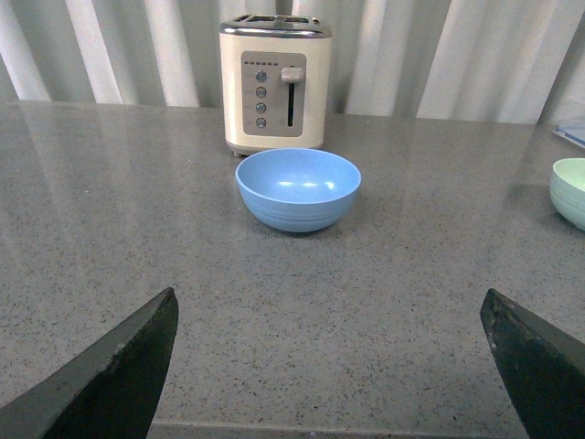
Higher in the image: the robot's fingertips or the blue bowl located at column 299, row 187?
the blue bowl located at column 299, row 187
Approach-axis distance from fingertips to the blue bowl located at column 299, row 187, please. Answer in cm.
33.9 cm
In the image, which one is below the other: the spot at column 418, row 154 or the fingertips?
the fingertips
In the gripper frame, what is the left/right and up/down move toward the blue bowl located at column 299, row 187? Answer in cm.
right 0.1 cm, down 11.8 cm
